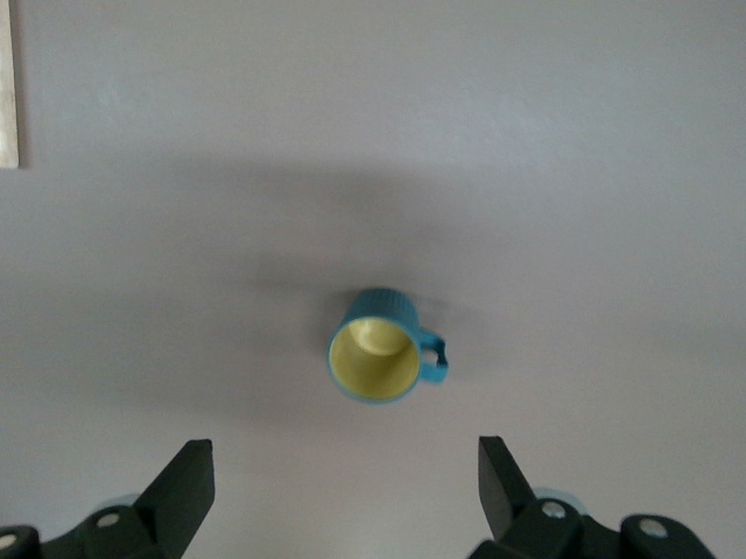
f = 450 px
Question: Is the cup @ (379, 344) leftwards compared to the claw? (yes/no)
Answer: No

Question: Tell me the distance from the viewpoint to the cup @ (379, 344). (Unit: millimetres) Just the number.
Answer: 479

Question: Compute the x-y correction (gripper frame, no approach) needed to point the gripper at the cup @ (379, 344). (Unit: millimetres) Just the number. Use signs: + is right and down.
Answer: 17, 43

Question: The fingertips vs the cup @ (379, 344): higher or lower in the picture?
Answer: Lower

